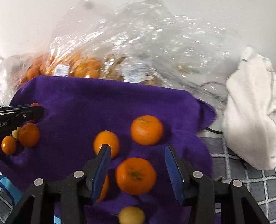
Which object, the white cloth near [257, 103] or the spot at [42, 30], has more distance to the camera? The more distant is the spot at [42, 30].
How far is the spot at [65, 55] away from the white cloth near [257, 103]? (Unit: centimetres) Around 39.6 cm.
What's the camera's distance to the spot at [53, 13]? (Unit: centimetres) The spot at [53, 13] sits about 26.5 cm away.
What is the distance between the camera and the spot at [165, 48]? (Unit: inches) Looks like 10.1 in.
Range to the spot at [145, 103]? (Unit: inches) It's 8.7 in away.
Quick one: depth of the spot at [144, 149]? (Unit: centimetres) The camera is 17.9 cm from the spot at [144, 149].
